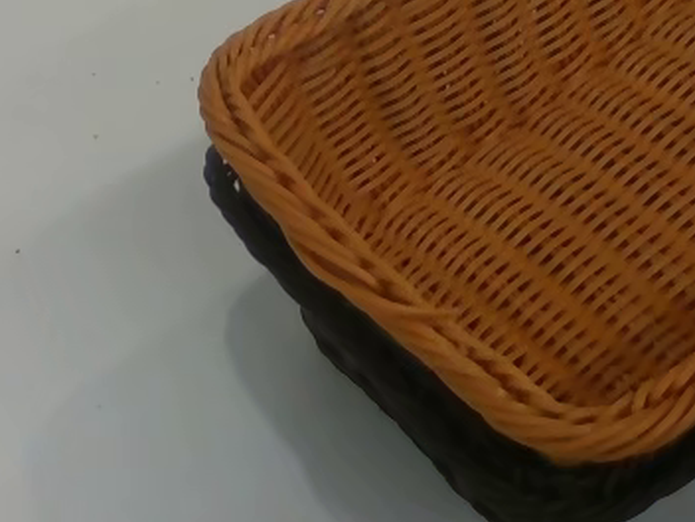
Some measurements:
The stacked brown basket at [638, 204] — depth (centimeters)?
Approx. 47.5 centimetres.

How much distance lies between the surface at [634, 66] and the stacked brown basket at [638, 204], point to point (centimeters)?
Approx. 7.4 centimetres.

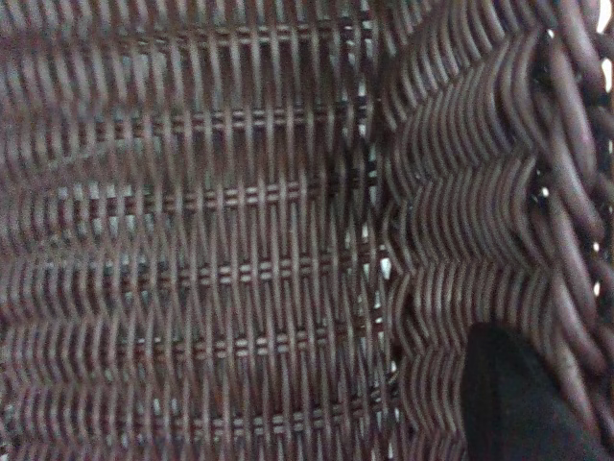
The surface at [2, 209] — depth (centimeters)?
Approx. 22.0 centimetres.

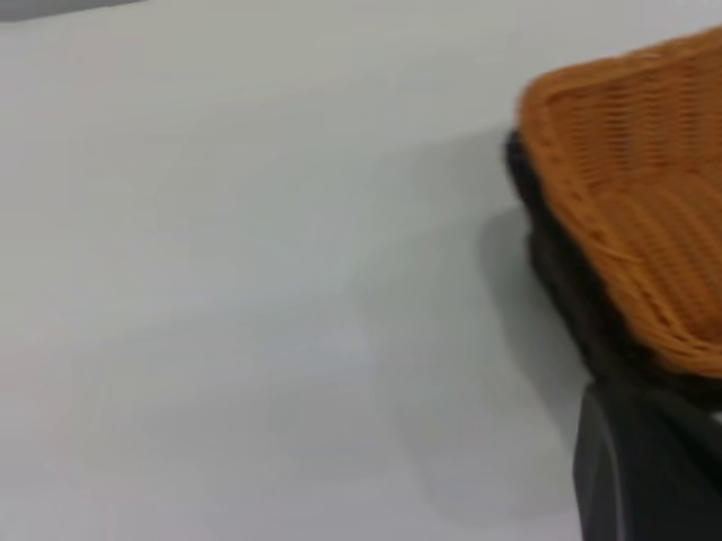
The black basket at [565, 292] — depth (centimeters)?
Approx. 39.4 centimetres.

